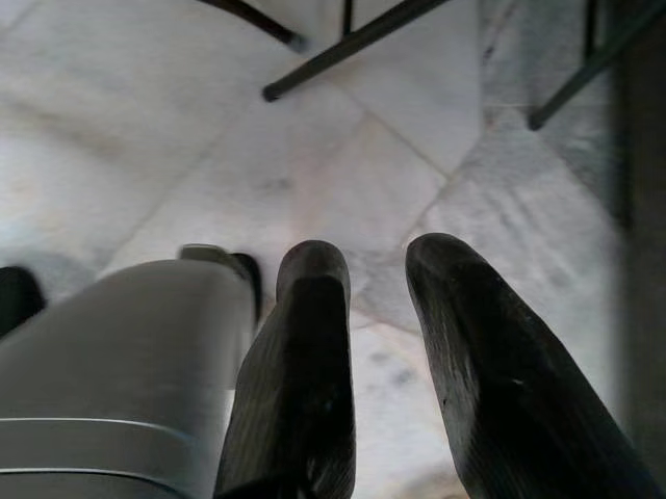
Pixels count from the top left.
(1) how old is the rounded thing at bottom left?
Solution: Can't tell its age from a photo.
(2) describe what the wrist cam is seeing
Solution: The camera looks down at a floor of large stone-look tiles, with two dark gripper fingers reaching in from the bottom. A smooth rounded body fills the lower left corner, and several thin legs, like those of a chair or stand, come in from the top. The image is dim and a bit blurry.
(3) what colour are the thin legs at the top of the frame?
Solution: They're dark, close to black.
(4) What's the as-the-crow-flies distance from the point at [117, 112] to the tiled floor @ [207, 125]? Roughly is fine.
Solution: approx. 129 mm
